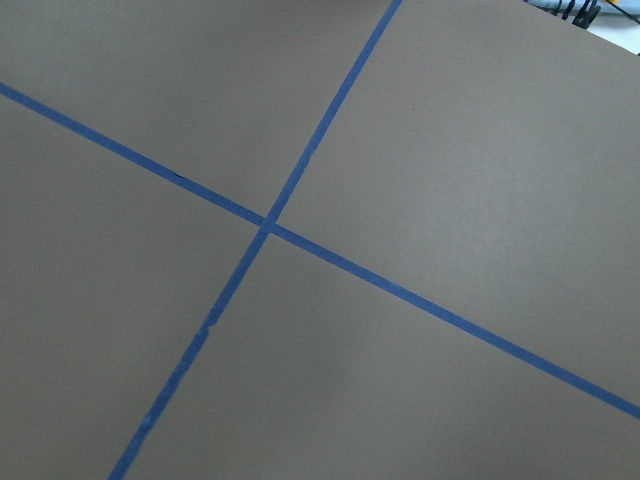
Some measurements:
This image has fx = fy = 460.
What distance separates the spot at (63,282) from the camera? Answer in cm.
37.9

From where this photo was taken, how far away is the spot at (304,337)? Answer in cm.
38.7

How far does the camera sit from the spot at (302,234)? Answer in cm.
41.8

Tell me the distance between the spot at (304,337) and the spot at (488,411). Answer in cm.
16.5

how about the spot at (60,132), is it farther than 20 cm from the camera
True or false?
true

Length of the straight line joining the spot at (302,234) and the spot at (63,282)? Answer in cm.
20.2

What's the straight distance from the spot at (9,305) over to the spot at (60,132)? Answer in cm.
16.2

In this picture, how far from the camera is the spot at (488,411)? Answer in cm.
38.4

